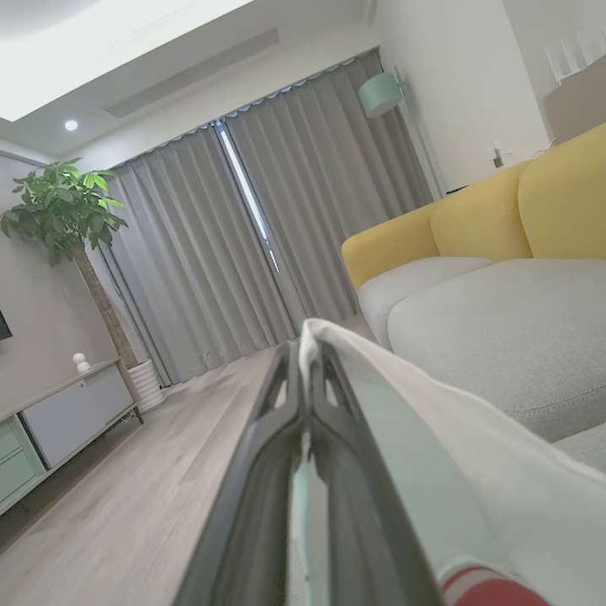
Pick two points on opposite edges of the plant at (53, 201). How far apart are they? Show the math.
True size ≈ 60.5 cm
Endpoints: (42, 171), (74, 256)
Size in pixels = √((74 − 42)² + (256 − 171)²) = 91 px
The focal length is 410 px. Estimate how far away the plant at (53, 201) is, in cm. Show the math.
Distance = focal length × true size / size in pixels = 410 × 60.5 / 91 = 272.6 cm
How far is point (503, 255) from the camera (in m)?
1.711
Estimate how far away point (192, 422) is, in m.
2.357
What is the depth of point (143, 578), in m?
1.095
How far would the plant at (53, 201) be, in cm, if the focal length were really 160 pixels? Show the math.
Distance = focal length × true size / size in pixels = 160 × 60.5 / 91 = 106.4 cm
